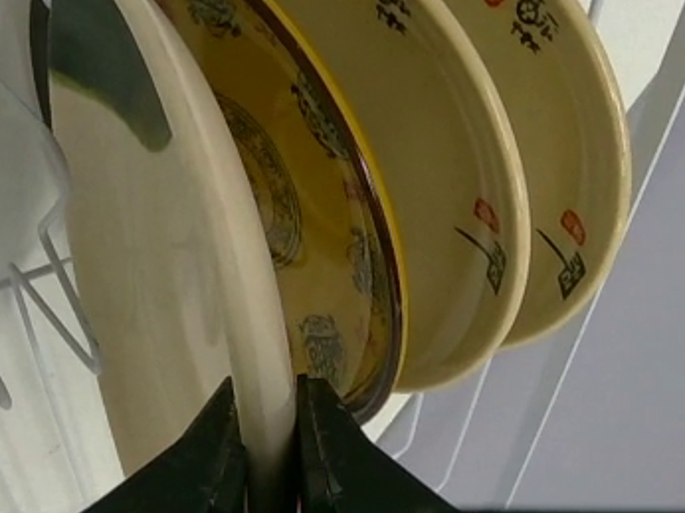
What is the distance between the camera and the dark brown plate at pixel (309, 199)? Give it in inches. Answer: 7.3 in
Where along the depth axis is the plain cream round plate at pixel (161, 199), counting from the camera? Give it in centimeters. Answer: 16.4 cm
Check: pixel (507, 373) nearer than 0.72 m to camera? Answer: yes
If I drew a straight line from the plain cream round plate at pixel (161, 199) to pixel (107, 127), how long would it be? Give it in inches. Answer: 1.0 in
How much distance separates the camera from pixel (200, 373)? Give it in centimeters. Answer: 17.8 cm
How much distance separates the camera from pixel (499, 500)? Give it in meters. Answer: 0.514 m
